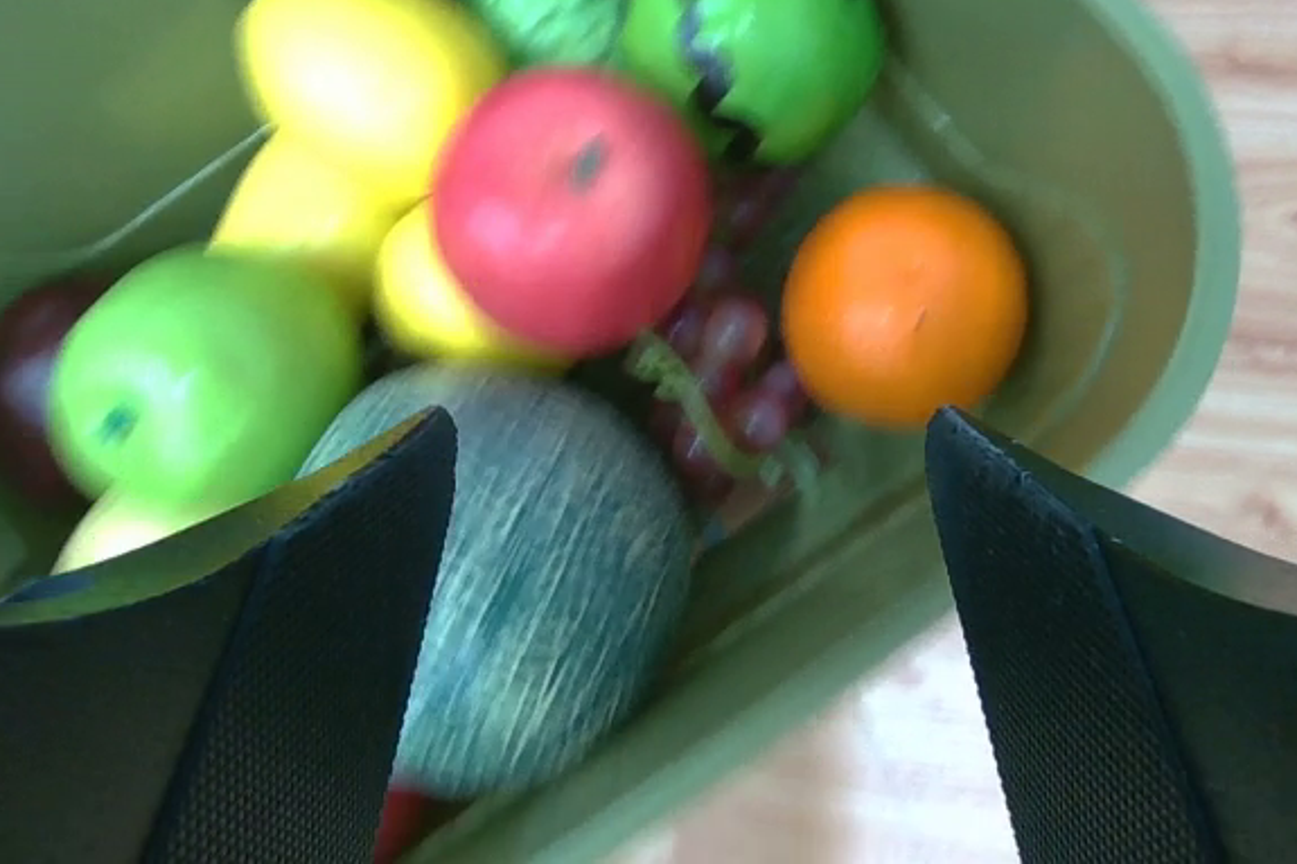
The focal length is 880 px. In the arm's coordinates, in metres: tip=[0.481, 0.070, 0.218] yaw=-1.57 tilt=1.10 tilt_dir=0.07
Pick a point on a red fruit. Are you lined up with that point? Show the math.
Red fruit: pixel (23, 339)
Where the gripper would land if lowered straight down: (757, 478)
Gap right in the image: about -0.244 m
Gap up in the image: about 0.046 m
Image right, in the arm's axes = (cos(yaw), sin(yaw)) = (cos(-1.57), sin(-1.57)) = (0.001, -1.000)
Image up, in the arm's axes = (-sin(yaw), cos(yaw)) = (1.000, 0.001)
Move = gap right * image right + gap up * image up = -0.244 * (0.001, -1.000) + 0.046 * (1.000, 0.001) = (0.046, 0.244) m
Goal = tip + move = (0.481, 0.070) + (0.046, 0.244) = (0.527, 0.314) m
Length of the move = sqrt(0.046^2 + 0.244^2) = 0.248 m
Lined up (within 0.02 m)? 0.248 >= 0.02, so no
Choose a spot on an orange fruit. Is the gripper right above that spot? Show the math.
Orange fruit: pixel (905, 289)
Where the gripper would land if lowered straight down: (757, 478)
Gap right in the image: about 0.046 m
Gap up in the image: about 0.052 m
Image right, in the arm's axes = (cos(yaw), sin(yaw)) = (cos(-1.57), sin(-1.57)) = (0.001, -1.000)
Image up, in the arm's axes = (-sin(yaw), cos(yaw)) = (1.000, 0.001)
Move = gap right * image right + gap up * image up = 0.046 * (0.001, -1.000) + 0.052 * (1.000, 0.001) = (0.052, -0.046) m
Goal = tip + move = (0.481, 0.070) + (0.052, -0.046) = (0.533, 0.024) m
Length of the move = sqrt(0.052^2 + (-0.046)^2) = 0.069 m
Lined up (within 0.02 m)? 0.069 >= 0.02, so no
